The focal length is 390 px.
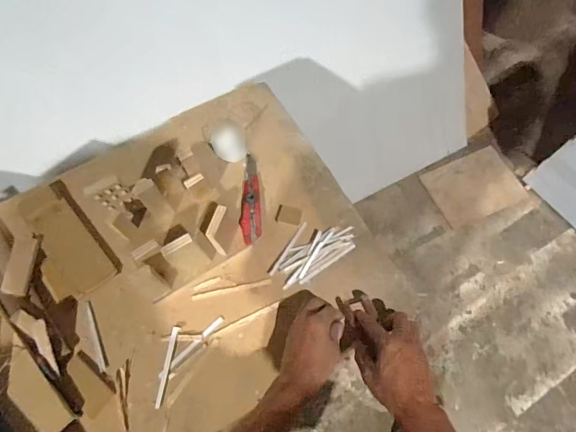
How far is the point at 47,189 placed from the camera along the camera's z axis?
621mm

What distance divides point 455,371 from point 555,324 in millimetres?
360

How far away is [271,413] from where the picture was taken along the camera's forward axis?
41.4 cm

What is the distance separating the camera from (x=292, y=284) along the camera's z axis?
0.591 m

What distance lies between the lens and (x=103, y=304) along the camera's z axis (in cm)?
58.0

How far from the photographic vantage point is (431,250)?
1310 mm

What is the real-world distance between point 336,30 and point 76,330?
1255 millimetres

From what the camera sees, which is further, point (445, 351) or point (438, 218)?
point (438, 218)

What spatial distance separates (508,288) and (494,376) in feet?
0.933

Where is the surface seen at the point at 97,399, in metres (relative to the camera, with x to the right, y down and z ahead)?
(-0.259, 0.250, 0.525)

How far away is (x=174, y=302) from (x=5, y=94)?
0.855 meters

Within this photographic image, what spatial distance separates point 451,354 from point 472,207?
519 mm

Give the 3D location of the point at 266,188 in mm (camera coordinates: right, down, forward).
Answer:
(-38, -48, 667)

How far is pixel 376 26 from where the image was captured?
1.336 meters

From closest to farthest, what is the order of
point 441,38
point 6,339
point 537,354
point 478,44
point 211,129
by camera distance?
point 6,339, point 211,129, point 537,354, point 441,38, point 478,44

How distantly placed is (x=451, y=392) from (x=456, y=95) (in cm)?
101.0

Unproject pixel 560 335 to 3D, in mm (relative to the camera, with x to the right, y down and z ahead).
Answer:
(842, 368, 1191)

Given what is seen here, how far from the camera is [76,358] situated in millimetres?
544

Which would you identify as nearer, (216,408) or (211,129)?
(216,408)

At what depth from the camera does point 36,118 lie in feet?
3.682

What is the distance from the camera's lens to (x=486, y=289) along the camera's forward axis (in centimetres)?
126.8

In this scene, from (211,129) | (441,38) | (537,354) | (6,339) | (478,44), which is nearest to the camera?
(6,339)

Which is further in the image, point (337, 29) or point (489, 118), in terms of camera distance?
point (489, 118)
